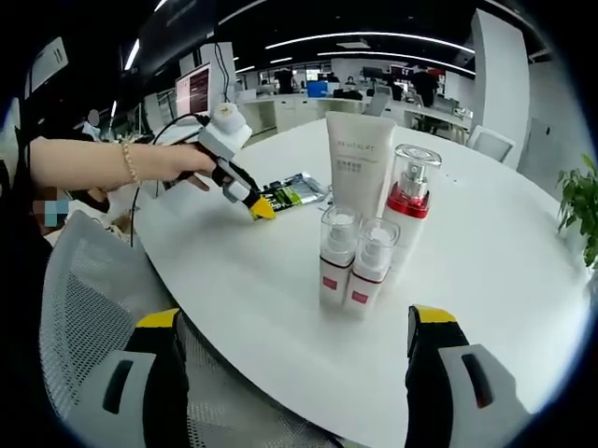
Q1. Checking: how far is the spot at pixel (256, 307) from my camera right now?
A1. about 22.2 centimeters

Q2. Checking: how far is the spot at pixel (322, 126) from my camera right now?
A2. about 87.0 centimeters

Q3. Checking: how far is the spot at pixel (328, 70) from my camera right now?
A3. about 418.4 centimeters

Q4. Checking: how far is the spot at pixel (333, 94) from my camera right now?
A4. about 235.6 centimeters

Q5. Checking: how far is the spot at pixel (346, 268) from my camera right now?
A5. about 15.9 centimeters

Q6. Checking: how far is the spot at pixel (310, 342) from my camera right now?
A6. about 18.4 centimeters

